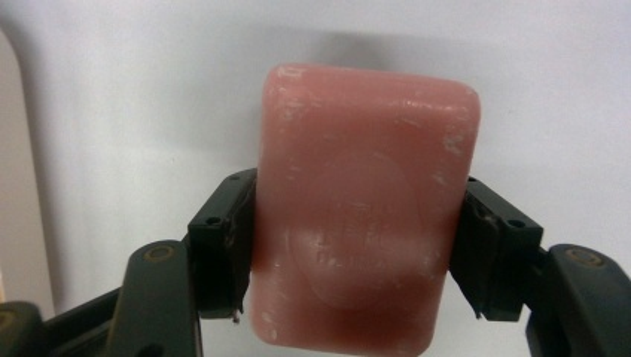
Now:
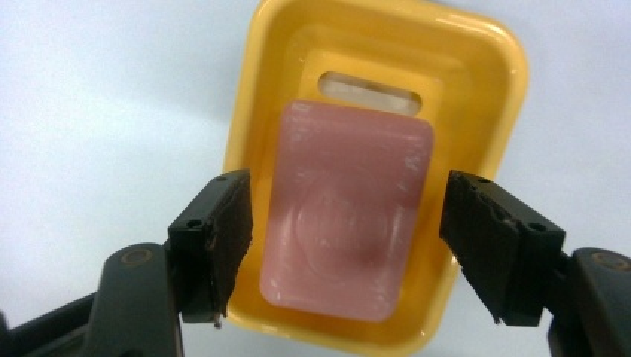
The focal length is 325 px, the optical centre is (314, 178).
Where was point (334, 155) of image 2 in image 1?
moved
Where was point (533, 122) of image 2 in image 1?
[130, 86]
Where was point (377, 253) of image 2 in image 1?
moved
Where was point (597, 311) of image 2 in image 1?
on the gripper
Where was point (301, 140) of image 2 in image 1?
moved
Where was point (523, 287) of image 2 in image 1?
on the gripper
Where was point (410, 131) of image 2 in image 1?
moved
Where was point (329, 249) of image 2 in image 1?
moved
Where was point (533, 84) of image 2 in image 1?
[108, 37]
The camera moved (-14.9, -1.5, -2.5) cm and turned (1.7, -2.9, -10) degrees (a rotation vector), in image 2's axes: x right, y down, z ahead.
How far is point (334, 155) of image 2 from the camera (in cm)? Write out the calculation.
In image 1: it moved, so can't triangulate
Depth ≈ 10.6 cm
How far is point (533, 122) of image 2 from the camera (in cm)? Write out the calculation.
In image 1: (130, 86)
Lens distortion: small
With the camera's turn undone = (130, 86) rotated by (-1.7, 2.9, 10) degrees = (170, 70)
Disparity in x = 170 - 533 = -363 px
Pixels from centre = 170 - 314 = -144 px
Depth = (focal length × move right - pixels from centre × move ahead) / disparity = (325 × (-14.9) - (-144) × (-2.5)) / (-363) = (-4842.5 - 360) / (-363) = -5202.5 / (-363) = 14.3 cm
